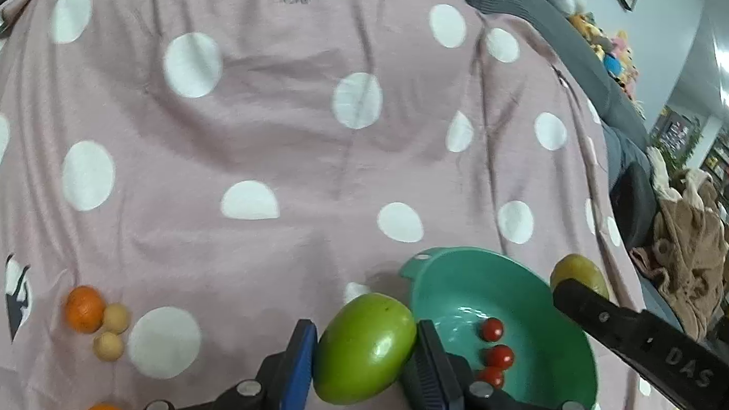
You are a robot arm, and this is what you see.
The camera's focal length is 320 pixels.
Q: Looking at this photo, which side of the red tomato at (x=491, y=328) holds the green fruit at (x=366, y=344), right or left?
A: left
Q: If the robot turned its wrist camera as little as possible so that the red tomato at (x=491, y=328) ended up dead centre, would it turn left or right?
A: right
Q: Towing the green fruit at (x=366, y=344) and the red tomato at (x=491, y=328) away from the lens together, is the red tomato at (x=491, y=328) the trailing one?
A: no
